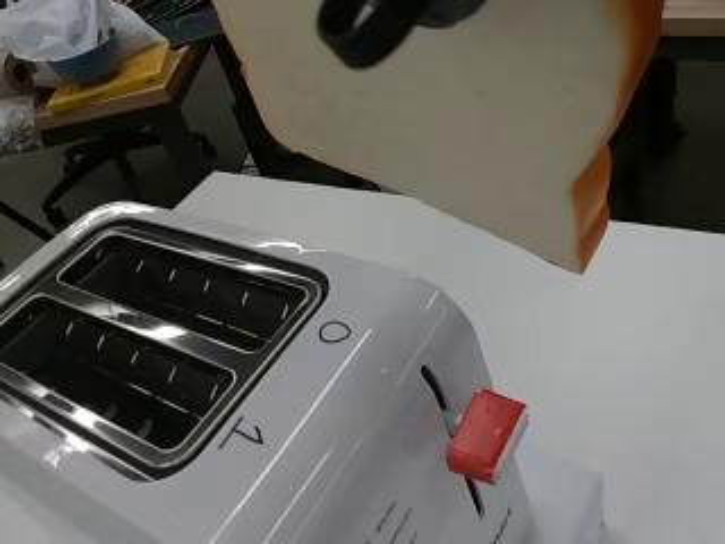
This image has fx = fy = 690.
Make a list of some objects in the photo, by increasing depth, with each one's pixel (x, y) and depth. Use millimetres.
1. white toaster: [166, 377]; 304 mm
2. clear plastic bag: [32, 30]; 1348 mm
3. blue bowl: [96, 66]; 1381 mm
4. yellow book: [143, 69]; 1397 mm
5. black office chair: [84, 157]; 2564 mm

